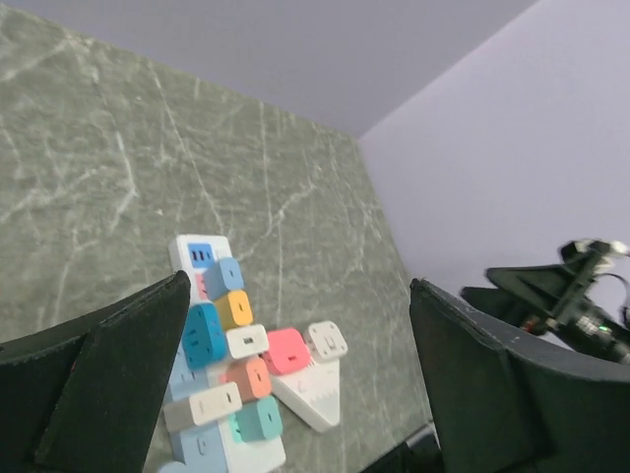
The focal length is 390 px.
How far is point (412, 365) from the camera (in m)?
0.784
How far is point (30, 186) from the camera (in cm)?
41.7
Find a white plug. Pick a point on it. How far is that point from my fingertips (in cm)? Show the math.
Where the fingertips would meet: pixel (298, 284), depth ≈ 14.9 cm
White plug: pixel (211, 404), depth ≈ 36.7 cm
Ahead = object depth − fingertip depth = 36.7 − 14.9 = 21.8 cm
Right of the fingertips ≈ -9.2 cm
Down from the fingertips ≈ 14.1 cm
Total distance = √(ahead² + right² + down²) = √(21.8² + (-9.2)² + 14.1²) = 27.5 cm
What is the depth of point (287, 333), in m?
0.526
